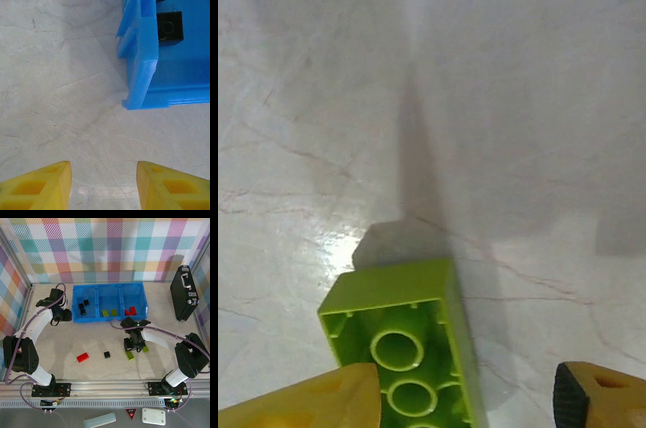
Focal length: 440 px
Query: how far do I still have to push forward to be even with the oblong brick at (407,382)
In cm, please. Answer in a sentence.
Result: Along where the gripper points, the separation between its tips and the oblong brick at (407,382) is 2.0 centimetres.
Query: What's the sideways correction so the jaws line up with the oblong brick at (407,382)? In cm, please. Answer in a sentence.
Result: To line the gripper up with the oblong brick at (407,382), it needs to move 1.6 centimetres to the left.
